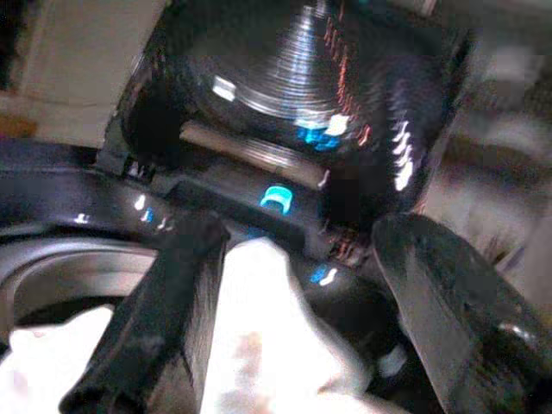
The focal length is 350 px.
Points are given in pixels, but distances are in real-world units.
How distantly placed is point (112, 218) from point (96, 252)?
56 millimetres

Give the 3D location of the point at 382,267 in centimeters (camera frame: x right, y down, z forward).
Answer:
(3.1, 1.9, 10.1)

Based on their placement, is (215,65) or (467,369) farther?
(215,65)

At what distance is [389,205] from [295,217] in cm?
13.5

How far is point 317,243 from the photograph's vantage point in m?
0.516

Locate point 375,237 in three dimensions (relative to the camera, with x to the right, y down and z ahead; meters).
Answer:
(0.032, 0.011, 0.109)

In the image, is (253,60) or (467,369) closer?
(467,369)

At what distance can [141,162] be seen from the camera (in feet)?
1.788

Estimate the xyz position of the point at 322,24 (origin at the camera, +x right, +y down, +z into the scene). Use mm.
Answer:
(73, -272, 531)

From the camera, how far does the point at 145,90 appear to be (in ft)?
1.735

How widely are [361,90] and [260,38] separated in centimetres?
17.6

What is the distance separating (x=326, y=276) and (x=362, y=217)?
0.328 ft

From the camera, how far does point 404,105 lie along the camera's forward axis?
48.5 centimetres

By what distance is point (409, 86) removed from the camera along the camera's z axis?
49.2cm

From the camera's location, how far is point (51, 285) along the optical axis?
481 mm

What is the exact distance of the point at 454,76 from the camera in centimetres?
50.1

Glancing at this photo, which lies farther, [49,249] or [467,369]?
[49,249]

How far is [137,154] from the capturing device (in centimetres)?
54.3

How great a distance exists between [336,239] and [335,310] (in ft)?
0.332

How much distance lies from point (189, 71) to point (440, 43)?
376 mm

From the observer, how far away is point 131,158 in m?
0.545
